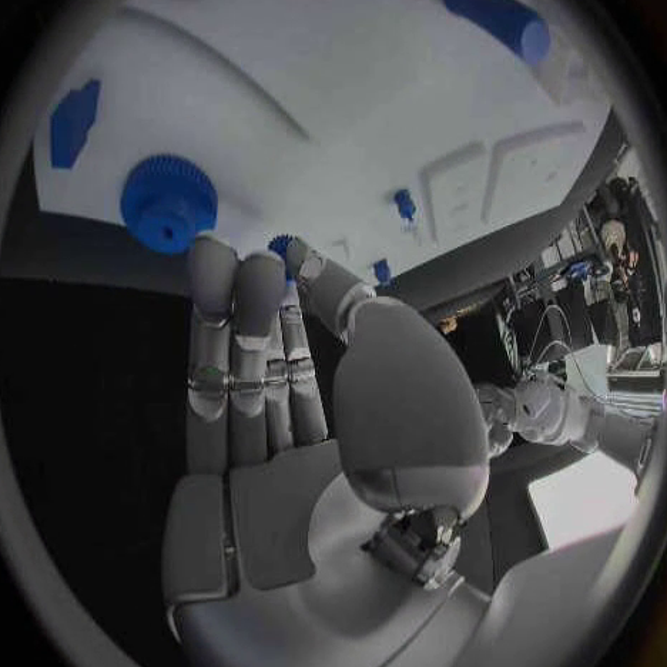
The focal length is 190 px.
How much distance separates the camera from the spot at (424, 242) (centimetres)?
21.6

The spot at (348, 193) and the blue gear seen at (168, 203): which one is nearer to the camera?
blue gear seen at (168, 203)

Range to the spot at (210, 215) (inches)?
3.6

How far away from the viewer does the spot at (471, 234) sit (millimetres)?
207

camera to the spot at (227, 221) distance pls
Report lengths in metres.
0.117

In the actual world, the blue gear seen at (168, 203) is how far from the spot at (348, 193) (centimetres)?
11.6

